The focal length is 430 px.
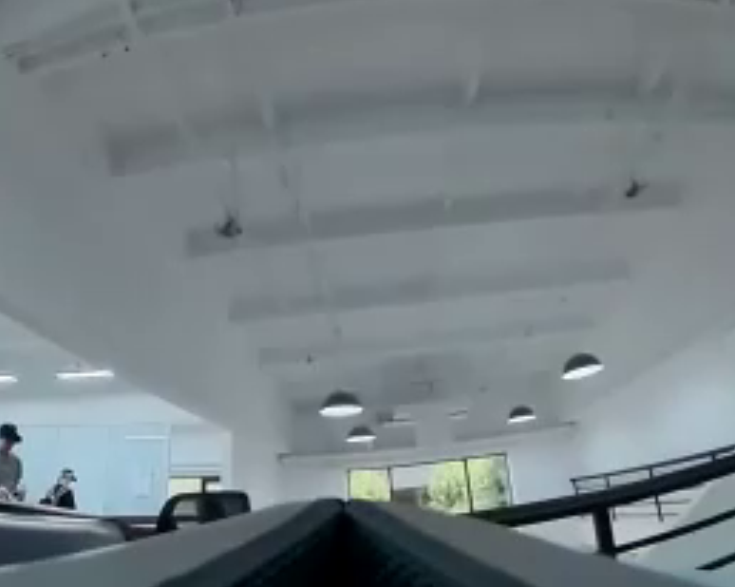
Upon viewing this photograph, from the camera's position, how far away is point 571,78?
281.9 cm

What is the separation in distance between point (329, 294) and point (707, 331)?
15.019 ft

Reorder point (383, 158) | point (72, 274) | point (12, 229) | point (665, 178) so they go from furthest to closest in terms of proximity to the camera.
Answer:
point (665, 178) → point (383, 158) → point (72, 274) → point (12, 229)

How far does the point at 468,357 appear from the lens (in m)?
7.157

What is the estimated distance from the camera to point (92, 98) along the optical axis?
2.400 metres

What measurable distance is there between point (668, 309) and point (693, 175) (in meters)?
1.895

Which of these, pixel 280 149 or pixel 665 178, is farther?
pixel 665 178

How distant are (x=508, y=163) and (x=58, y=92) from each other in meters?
3.568

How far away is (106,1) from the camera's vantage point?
5.737 feet

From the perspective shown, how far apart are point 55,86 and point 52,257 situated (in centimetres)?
113.0

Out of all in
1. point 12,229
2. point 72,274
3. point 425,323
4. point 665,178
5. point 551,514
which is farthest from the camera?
point 425,323

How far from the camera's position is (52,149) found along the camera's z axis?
2.336 metres

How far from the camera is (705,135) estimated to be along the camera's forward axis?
3351mm

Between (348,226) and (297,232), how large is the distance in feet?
1.675

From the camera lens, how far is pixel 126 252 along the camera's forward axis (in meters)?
3.332

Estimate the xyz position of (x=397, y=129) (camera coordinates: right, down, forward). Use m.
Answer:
(0.222, -1.188, 2.993)

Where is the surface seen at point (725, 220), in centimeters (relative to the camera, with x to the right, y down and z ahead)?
(391.0, -75.9, 391.1)

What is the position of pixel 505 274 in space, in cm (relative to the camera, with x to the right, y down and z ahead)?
(180.5, -23.4, 548.4)

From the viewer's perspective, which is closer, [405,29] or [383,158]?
[405,29]

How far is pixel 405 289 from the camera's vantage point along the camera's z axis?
5.517 m

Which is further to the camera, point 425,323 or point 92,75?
point 425,323

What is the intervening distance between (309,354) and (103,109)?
4.396 metres

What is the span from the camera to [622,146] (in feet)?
11.495
